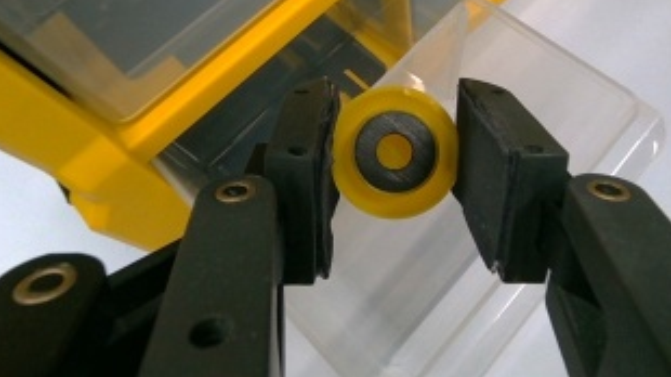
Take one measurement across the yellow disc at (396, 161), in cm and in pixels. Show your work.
True size: about 2.5 cm
Edge pixels: (396, 87), (396, 217)
Size in pixels = 217 - 87 = 130 px
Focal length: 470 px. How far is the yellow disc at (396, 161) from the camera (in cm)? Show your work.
Distance from the camera = focal length * true size / size in pixels = 470 * 2.5 / 130 = 9.0 cm
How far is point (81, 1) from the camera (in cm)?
10.8
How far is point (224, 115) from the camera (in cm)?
24.7
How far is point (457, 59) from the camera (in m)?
0.199
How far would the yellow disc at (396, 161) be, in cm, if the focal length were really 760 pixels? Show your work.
Distance from the camera = focal length * true size / size in pixels = 760 * 2.5 / 130 = 14.6 cm
